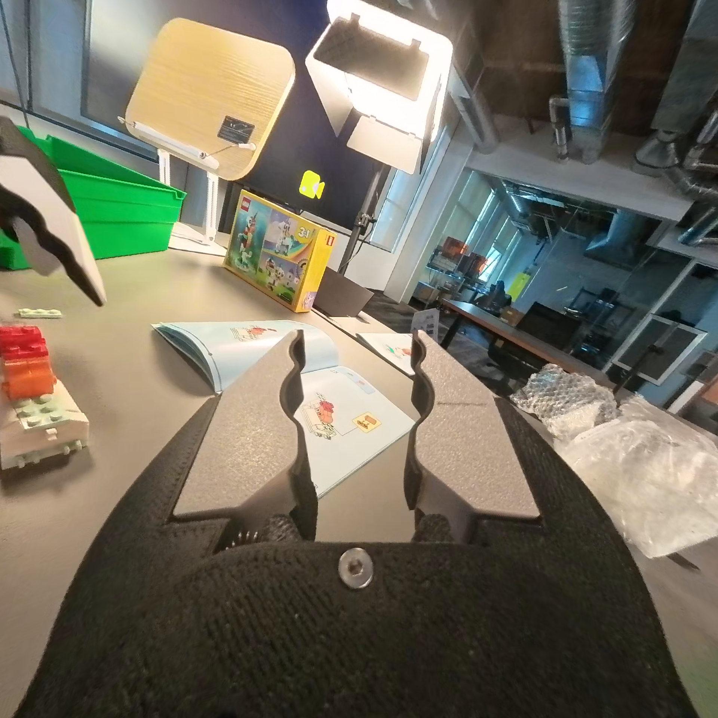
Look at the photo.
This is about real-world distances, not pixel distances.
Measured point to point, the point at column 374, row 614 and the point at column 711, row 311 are 271 in apart.
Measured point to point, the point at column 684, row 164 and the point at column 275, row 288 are 191 in apart.
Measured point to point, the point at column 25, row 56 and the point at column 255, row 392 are 124 in apart.
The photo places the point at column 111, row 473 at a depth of 7 in.
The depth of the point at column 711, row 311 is 176 in.
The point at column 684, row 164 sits 125 in from the camera.
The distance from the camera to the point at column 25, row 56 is 70 in.
